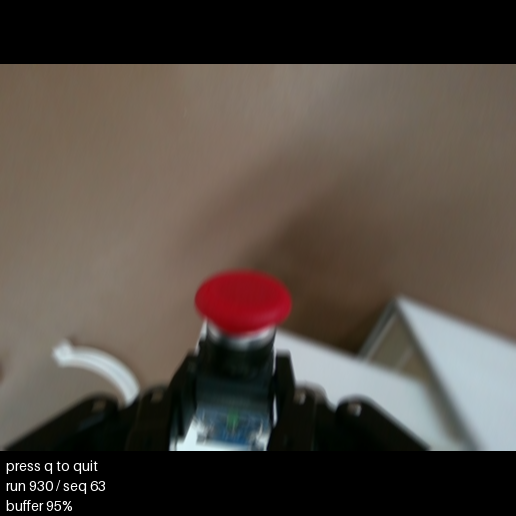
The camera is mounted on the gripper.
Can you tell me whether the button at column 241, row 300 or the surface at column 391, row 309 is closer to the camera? the button at column 241, row 300
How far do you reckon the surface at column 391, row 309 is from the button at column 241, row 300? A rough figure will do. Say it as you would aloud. three hundred twenty-one millimetres
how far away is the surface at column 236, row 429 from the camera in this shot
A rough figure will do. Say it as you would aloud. one hundred thirty-five millimetres
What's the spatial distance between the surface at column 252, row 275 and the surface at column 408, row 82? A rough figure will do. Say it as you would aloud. two hundred ninety millimetres
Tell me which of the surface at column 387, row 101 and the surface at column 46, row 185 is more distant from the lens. the surface at column 46, row 185
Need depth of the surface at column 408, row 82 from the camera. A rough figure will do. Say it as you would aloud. three hundred six millimetres
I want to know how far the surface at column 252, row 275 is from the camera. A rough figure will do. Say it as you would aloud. one hundred thirty-eight millimetres
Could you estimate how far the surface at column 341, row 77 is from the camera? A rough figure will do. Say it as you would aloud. three hundred twelve millimetres
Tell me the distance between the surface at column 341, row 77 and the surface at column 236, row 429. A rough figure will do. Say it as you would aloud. three hundred twenty-five millimetres
